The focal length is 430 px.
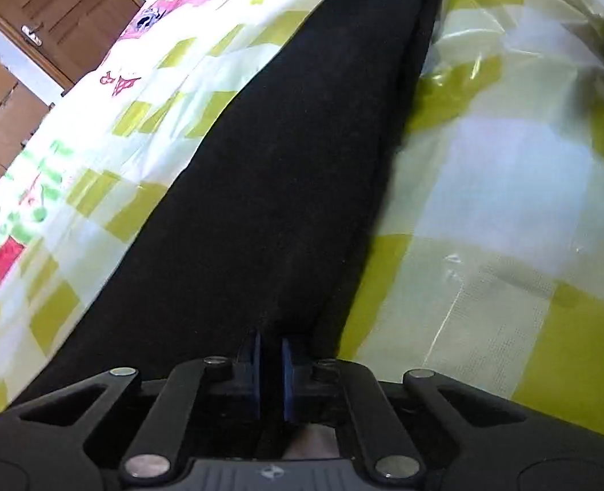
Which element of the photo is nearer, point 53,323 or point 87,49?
point 53,323

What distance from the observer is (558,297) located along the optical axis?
11.1 centimetres

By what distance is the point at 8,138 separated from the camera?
181.4 centimetres

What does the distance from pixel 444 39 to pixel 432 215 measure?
0.421ft

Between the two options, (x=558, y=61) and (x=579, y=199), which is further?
(x=558, y=61)

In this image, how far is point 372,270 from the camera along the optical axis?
150 mm

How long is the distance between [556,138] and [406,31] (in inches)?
4.60

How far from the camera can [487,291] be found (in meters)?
0.121

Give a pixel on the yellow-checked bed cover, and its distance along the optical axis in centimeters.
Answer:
[524, 210], 12.8 centimeters

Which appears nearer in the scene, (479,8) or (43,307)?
(479,8)

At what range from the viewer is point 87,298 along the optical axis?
286mm

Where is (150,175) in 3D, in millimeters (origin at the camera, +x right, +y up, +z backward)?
(-134, 63, -359)

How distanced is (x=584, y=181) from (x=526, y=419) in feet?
0.315

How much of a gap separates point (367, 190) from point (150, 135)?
32.7 centimetres

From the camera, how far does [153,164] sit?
1.215 ft

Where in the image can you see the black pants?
(268, 163)

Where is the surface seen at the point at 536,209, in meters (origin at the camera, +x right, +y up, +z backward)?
(0.078, 0.012, -0.126)

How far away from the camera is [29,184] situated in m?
0.797

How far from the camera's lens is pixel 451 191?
146mm
